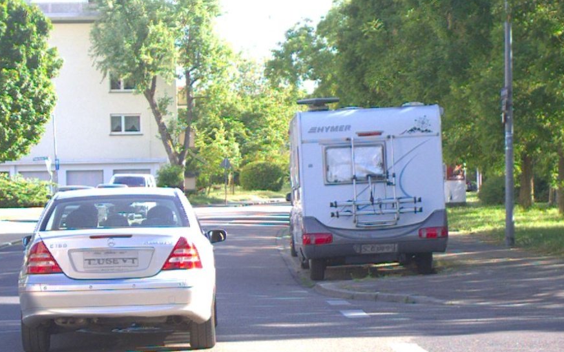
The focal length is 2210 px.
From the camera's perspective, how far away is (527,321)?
2268 centimetres

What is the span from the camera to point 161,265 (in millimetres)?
17890

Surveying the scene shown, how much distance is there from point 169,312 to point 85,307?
682mm

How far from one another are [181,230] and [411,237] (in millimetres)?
15865

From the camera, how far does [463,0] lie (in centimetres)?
3529

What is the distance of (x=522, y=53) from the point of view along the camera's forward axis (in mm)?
43464

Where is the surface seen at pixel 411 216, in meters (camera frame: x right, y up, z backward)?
(1.99, -0.62, -34.16)

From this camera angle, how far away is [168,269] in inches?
706

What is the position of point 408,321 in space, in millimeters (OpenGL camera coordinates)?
(1318, -1506, -23147)

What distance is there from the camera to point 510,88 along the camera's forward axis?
42780 mm

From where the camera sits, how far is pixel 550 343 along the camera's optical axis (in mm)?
19589

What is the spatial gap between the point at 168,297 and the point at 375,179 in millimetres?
16421

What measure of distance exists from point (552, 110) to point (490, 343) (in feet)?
77.0

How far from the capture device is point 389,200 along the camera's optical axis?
34000mm

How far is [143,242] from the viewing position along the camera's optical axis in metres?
18.0

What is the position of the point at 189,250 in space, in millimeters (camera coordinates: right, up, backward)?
(-751, -600, -18029)
